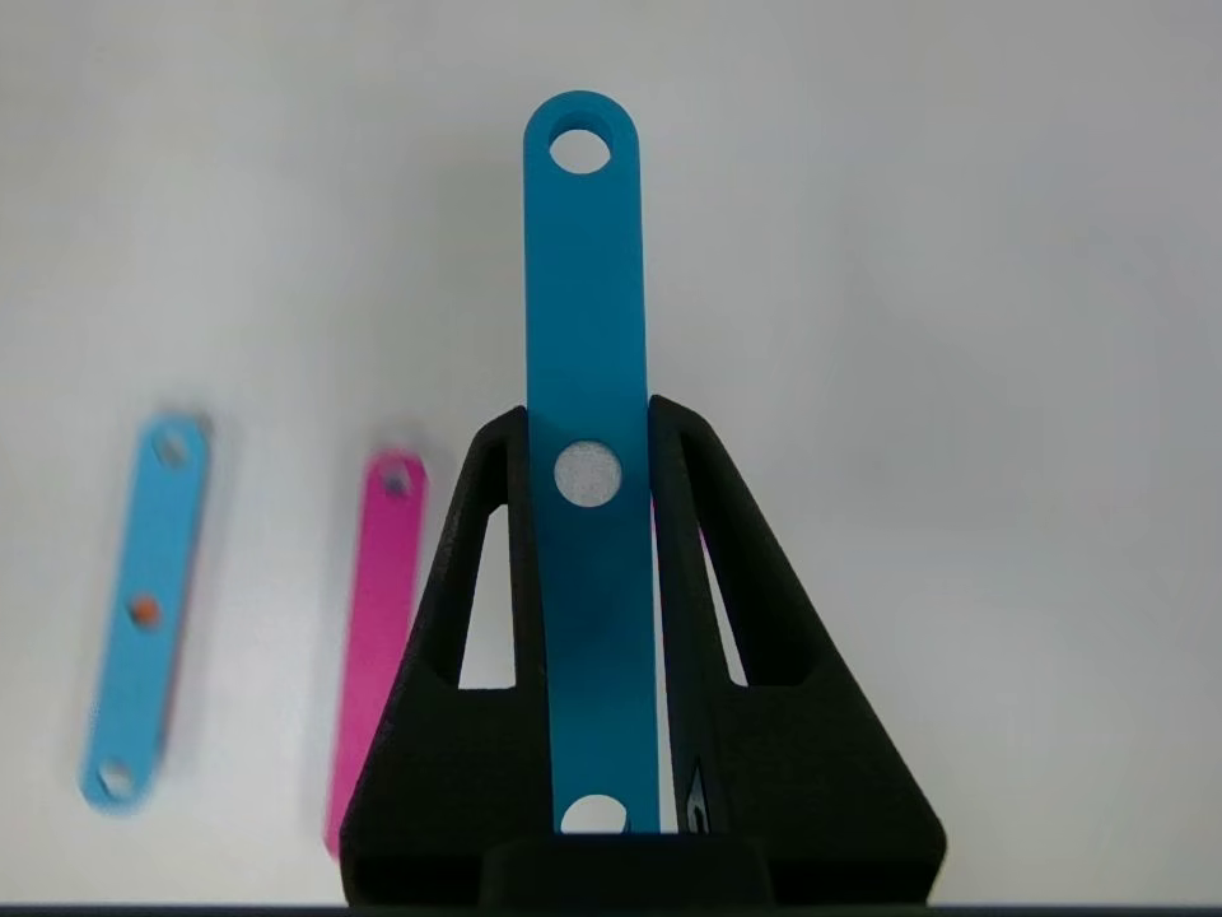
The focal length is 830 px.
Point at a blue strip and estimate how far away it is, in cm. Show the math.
Position in the image: (169, 473)
Opposite edges: (113, 810), (181, 415)
Span in the image = √((181 - 113)² + (810 - 415)²) = 401 px
Physical span ≈ 12.1 cm
Distance from the camera = focal length × physical span / span in the image = 830 × 12.1 / 401 = 25.0 cm
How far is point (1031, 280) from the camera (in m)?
0.32
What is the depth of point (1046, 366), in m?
0.32
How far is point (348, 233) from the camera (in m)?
0.28
